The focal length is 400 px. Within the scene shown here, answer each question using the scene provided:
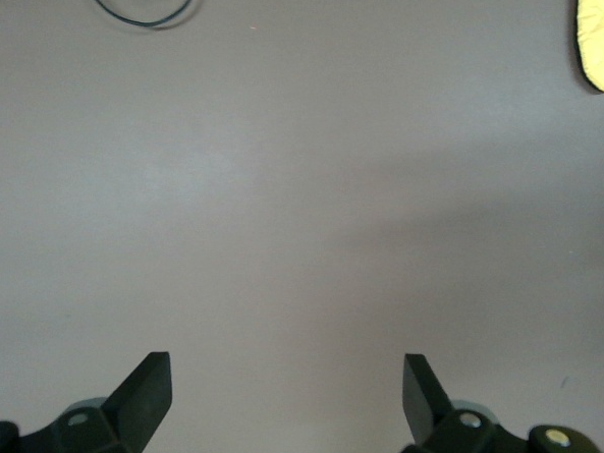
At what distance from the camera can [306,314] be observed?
575 mm

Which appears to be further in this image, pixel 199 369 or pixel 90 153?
pixel 199 369

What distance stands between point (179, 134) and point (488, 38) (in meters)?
0.433

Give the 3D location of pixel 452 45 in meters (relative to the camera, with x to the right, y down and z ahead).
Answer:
(0.201, -0.241, 0.517)

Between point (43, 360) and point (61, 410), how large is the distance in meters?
0.084

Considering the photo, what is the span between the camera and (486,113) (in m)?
0.529

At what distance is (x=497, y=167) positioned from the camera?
1.771ft

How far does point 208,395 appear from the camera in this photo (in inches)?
23.57

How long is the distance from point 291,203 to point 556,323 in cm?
43.1

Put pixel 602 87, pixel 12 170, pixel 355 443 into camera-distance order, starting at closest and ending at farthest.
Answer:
pixel 602 87 → pixel 12 170 → pixel 355 443

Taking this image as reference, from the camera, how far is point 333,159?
0.542 metres

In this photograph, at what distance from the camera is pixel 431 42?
0.517m

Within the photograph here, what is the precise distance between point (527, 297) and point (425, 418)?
538mm

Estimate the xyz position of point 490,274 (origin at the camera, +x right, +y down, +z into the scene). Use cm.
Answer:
(27.3, 6.9, 56.2)

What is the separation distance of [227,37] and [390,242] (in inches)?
13.98

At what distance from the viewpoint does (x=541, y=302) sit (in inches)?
22.34

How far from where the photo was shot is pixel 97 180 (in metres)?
0.554

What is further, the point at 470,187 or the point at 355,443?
the point at 355,443

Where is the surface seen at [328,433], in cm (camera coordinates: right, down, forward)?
(4.1, 32.0, 60.4)

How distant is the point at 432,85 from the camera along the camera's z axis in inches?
20.68

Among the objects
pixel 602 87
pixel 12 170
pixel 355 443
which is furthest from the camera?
pixel 355 443

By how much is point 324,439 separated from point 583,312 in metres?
0.434

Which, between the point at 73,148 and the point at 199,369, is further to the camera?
the point at 199,369
